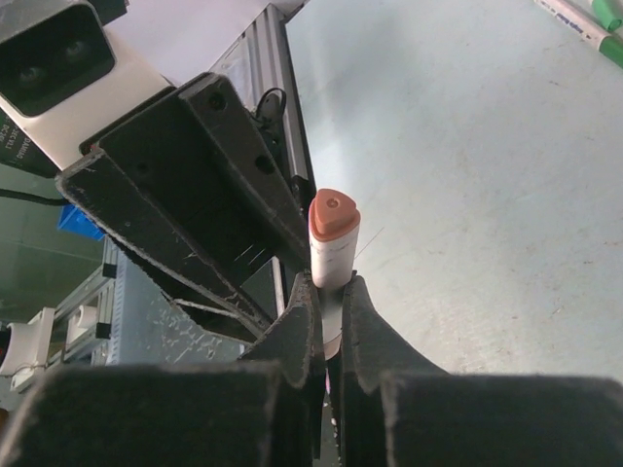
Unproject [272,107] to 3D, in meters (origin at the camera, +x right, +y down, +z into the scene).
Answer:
(-0.054, -0.175, 0.589)

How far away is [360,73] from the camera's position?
49.8 cm

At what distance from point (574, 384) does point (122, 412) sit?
0.04 meters

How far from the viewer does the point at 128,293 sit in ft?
2.58

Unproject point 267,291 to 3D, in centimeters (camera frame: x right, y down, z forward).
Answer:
(-5.2, 6.9, 50.5)

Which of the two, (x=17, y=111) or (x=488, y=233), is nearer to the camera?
(x=17, y=111)

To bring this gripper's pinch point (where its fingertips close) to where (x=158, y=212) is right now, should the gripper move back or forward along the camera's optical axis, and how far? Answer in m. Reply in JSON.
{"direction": "forward", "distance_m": 0.023}

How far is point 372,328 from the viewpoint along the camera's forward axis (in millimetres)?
94

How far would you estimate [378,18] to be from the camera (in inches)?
19.78

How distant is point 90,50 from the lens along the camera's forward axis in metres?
0.16

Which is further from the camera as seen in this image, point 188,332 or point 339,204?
point 188,332

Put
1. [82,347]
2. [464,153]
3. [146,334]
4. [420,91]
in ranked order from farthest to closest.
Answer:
[82,347] > [146,334] > [420,91] > [464,153]

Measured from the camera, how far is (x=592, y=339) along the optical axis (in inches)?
10.22

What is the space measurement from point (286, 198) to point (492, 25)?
0.32 m

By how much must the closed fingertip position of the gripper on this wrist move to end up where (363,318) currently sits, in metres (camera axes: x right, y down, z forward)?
(0.004, 0.003, -0.050)

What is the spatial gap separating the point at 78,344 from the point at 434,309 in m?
0.77

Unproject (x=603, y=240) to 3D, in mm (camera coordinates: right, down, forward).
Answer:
(197, 5, 270)

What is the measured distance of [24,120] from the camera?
172mm

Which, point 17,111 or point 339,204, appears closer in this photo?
point 339,204

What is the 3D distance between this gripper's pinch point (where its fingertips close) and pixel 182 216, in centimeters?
8.8

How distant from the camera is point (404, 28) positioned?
46.4cm

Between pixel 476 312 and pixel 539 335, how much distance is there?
0.160 feet

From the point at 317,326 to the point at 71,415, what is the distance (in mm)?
70

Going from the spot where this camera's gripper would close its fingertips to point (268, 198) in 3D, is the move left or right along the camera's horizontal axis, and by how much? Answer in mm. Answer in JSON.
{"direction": "left", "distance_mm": 27}

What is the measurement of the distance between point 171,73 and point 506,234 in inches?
28.22

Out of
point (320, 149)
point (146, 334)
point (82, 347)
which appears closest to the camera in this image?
point (320, 149)

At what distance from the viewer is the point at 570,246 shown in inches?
11.16
